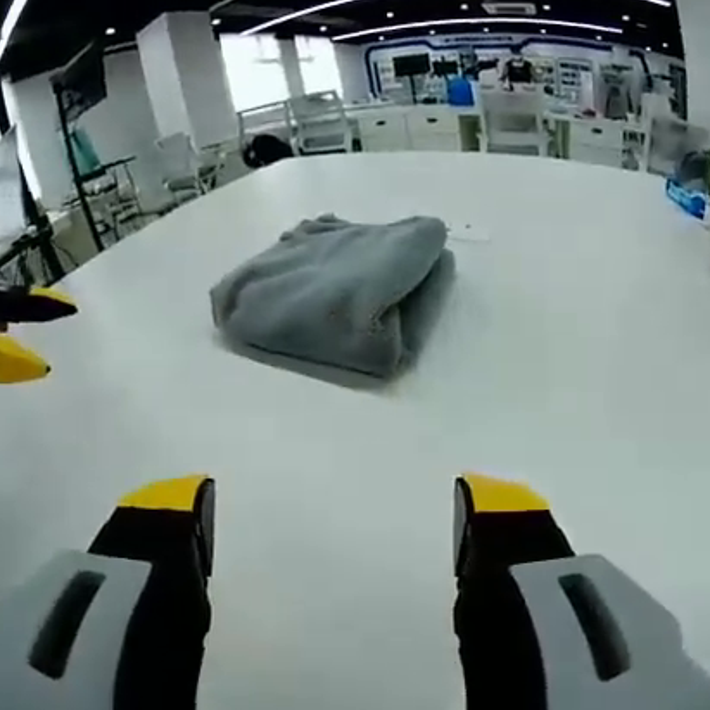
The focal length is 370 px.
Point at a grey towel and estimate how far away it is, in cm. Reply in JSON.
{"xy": [344, 294], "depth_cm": 26.8}
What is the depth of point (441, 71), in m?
4.635
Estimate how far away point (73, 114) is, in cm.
139.8
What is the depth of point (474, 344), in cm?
26.5
